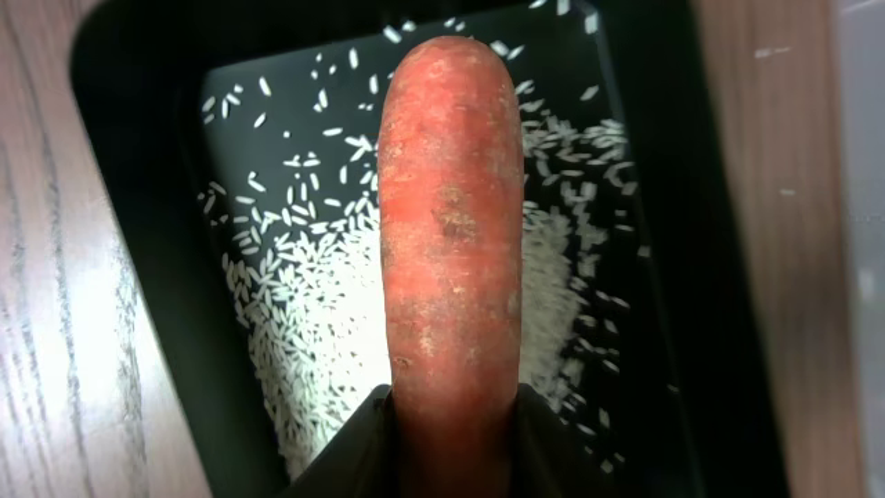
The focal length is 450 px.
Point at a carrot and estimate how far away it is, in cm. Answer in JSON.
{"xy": [450, 147], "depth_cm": 7.7}
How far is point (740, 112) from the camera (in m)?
0.20
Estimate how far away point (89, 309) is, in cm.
15.9
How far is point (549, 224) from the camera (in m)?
0.18
